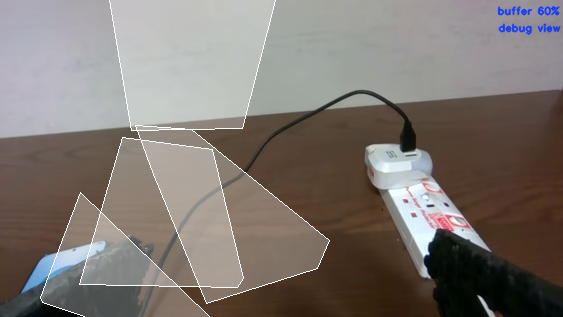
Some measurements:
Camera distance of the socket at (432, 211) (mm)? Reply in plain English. The range from the camera to the socket at (432, 211) is 295 mm.
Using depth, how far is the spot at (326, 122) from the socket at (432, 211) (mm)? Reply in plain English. The straight-line distance between the spot at (326, 122) and the socket at (432, 211) is 295 mm.
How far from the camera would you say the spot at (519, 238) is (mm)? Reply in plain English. Seen from the camera, the spot at (519, 238) lies at a depth of 287 mm.
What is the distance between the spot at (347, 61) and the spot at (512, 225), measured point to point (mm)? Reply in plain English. A string stretched from the spot at (347, 61) to the spot at (512, 225) would measure 388 mm.
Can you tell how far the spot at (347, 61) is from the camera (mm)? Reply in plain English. The distance between the camera and the spot at (347, 61) comes out to 562 mm.
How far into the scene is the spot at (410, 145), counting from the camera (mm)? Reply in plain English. The spot at (410, 145) lies at roughly 331 mm from the camera.
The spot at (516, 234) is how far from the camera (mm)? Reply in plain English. The camera is separated from the spot at (516, 234) by 290 mm.
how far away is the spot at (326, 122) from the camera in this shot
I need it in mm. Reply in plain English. The range from the camera to the spot at (326, 122) is 554 mm.
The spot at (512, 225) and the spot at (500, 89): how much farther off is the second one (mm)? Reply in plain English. Along the optical axis, the spot at (500, 89) is offset behind the spot at (512, 225) by 286 mm.
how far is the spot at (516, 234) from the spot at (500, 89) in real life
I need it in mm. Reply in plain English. In the real scene, the spot at (500, 89) and the spot at (516, 234) are separated by 428 mm, point to point.
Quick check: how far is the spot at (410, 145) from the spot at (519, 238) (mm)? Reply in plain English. In the real scene, the spot at (410, 145) and the spot at (519, 238) are separated by 139 mm, point to point.
